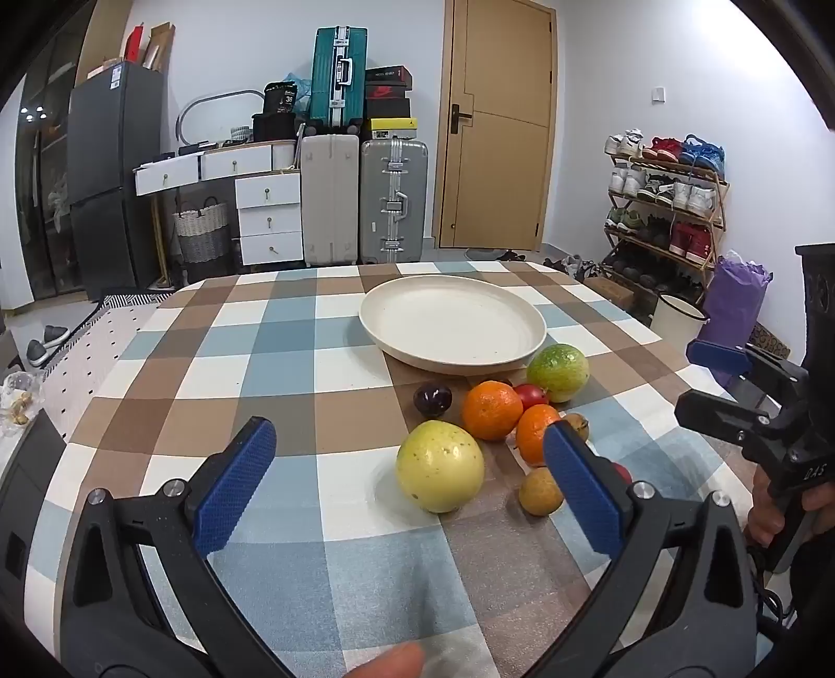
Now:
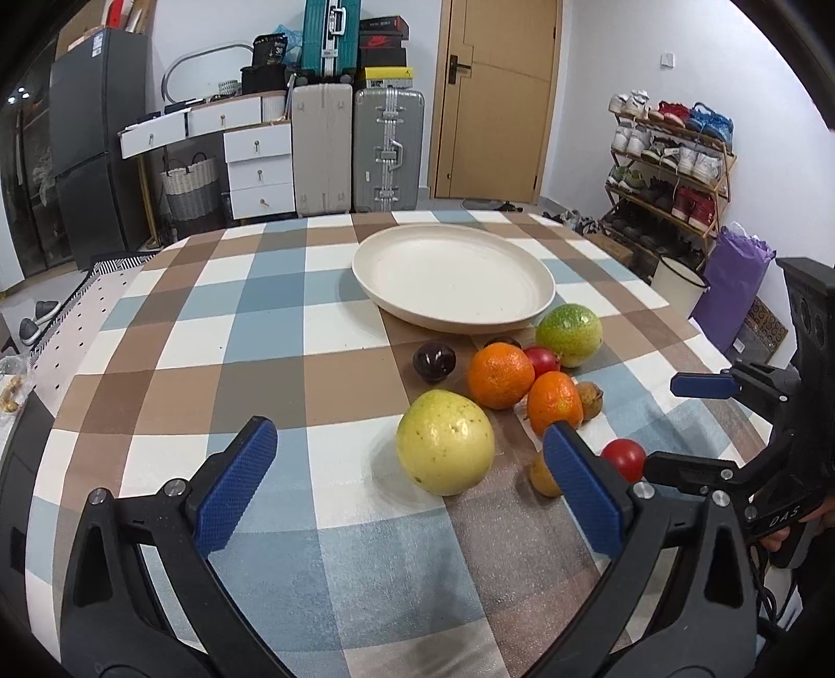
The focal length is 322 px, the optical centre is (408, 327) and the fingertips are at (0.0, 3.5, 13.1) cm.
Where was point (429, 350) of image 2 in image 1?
[428, 389]
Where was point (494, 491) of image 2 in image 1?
[486, 511]
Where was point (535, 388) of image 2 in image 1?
[523, 419]
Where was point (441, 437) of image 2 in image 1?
[435, 458]
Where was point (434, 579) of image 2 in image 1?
[429, 588]
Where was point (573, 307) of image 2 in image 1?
[560, 347]
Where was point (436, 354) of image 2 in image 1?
[433, 392]
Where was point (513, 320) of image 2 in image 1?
[506, 361]
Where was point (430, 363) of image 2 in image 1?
[428, 400]
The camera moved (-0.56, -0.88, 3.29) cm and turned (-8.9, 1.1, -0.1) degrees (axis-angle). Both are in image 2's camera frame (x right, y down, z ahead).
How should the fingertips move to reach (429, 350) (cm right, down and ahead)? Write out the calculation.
Match in image 1: (428, 389)
Lens distortion: small
Without the rotation = (428, 389) rotated by (8.9, -1.1, 0.1) degrees = (421, 338)
Parallax in y = 338 - 350 = -12 px
Pixels from centre = 338 - 327 = 11 px
Depth = (focal length * move down - pixels from centre * move ahead) / parallax = (322 * (-0.88) - 11 * 3.29) / (-12) = (-283.36 - 36.19) / (-12) = -319.55 / (-12) = 26.6 cm
Right of the camera = (x - centre x) * depth / focal length = (429 - 408) * 26.6 / 322 = 1.7 cm
Down from the camera = (y - centre y) * depth / focal length = (350 - 327) * 26.6 / 322 = 1.9 cm
From the fingertips = (right, down, depth) - fingertips = (1.7, 1.9, 26.6) - (0.0, 3.5, 13.1) = (1.7, -1.6, 13.5) cm
Between the fingers? no
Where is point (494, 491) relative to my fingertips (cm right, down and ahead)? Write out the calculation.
Match in image 1: (486, 511)
Lens distortion: too large to triangulate
Depth by eye: about 19.8 cm
Right of the camera: about 6.0 cm
Down from the camera: about 11.5 cm
From the fingertips = (right, down, depth) - fingertips = (6.0, 11.5, 19.8) - (0.0, 3.5, 13.1) = (6.0, 8.0, 6.7) cm
Between the fingers? no
